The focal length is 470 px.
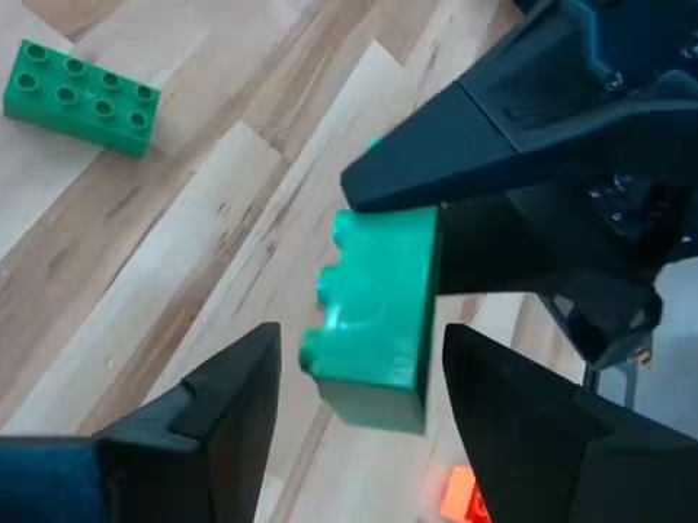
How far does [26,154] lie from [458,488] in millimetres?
321

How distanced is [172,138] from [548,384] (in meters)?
0.245

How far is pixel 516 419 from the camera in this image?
7.6 cm

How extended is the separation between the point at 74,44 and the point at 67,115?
0.184ft

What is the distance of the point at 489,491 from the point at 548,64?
9.0 centimetres

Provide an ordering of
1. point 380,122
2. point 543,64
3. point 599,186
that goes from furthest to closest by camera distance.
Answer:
point 380,122 > point 599,186 > point 543,64

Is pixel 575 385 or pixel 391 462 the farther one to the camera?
pixel 391 462

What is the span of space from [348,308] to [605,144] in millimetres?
62

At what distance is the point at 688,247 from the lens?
0.430 feet

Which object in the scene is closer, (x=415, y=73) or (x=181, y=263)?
(x=181, y=263)

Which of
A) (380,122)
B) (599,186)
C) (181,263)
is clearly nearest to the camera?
(599,186)

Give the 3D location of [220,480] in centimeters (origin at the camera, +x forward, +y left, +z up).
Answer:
(6.2, 1.7, -2.9)

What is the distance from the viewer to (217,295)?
0.842 feet

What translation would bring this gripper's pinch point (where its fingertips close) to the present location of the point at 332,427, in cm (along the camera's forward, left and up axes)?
(16.8, 1.5, -7.9)

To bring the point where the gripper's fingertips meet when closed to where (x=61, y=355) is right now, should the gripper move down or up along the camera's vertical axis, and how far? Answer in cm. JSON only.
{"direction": "down", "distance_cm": 2.3}

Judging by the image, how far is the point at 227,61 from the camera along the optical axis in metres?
0.294

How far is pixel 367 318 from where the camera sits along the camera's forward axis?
0.322ft

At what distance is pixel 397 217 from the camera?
0.108m

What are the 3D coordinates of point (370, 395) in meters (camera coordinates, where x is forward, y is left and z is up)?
(0.097, -0.004, -0.028)

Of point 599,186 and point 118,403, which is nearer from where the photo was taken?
point 599,186

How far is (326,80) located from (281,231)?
12.3 centimetres

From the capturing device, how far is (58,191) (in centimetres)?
22.4

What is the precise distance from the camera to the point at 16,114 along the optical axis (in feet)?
0.706

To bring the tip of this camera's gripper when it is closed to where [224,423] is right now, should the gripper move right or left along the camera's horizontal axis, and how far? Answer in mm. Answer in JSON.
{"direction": "left", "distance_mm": 22}

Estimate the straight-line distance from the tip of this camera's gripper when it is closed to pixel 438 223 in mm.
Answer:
32

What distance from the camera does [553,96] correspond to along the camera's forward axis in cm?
10.4

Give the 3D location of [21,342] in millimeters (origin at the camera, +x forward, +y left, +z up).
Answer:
(203, 147, -36)
